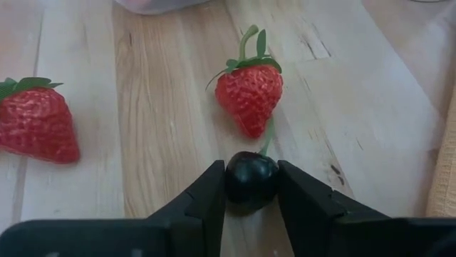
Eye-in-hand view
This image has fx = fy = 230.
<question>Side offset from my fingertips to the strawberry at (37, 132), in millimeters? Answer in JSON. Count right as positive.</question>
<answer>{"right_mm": -89}</answer>
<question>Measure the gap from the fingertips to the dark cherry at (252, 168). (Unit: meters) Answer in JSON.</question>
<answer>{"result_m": 0.013}</answer>
